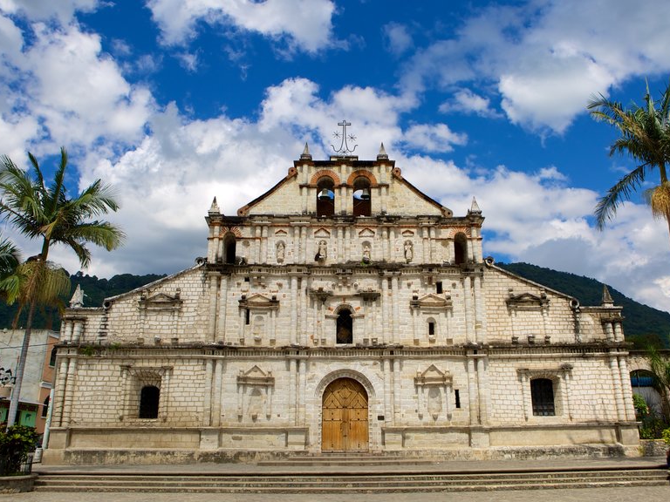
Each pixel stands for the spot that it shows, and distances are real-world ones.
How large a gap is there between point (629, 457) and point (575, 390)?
340 centimetres

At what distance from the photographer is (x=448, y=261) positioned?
90.8 feet

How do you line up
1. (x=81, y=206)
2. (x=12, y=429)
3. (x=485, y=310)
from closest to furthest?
(x=12, y=429) < (x=81, y=206) < (x=485, y=310)

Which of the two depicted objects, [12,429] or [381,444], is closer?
[12,429]

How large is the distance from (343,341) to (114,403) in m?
10.4

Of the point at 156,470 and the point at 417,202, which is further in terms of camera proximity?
the point at 417,202

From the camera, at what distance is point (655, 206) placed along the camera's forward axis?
2036 cm

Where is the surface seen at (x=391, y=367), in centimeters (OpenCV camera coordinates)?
(257, 529, 2598)

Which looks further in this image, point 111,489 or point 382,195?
point 382,195

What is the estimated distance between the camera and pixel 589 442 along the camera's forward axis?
2485 centimetres

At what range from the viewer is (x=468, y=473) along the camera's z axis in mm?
19081

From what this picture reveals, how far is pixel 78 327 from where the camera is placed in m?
26.5

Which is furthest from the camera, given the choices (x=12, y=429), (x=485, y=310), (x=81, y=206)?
(x=485, y=310)

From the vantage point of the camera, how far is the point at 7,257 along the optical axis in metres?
22.2

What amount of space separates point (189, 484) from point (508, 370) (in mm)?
14654

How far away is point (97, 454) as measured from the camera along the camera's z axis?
2451cm

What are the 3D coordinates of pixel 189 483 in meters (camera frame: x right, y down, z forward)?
(-4.69, 7.53, 18.79)

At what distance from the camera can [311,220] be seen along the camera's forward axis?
27961 mm

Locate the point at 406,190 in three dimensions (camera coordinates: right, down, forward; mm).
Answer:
(3645, -3061, 28842)

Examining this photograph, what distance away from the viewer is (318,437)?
2524 cm

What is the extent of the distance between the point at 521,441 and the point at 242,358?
1294 centimetres

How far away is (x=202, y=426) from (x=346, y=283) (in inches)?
353

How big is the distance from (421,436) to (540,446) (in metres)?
5.16
